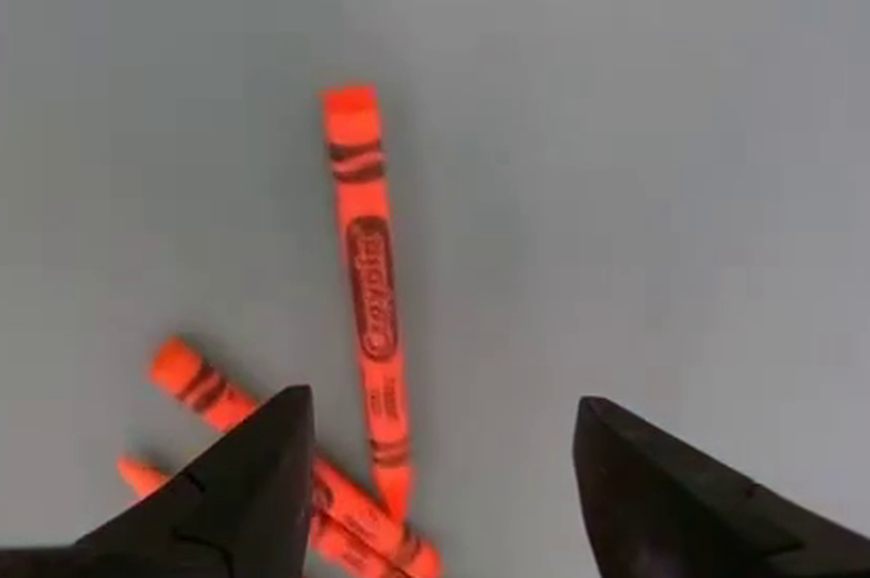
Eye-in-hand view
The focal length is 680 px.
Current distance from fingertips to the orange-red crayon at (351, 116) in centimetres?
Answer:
5.1cm
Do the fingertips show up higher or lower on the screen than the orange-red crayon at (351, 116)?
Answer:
lower
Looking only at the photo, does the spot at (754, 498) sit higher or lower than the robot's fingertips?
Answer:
lower
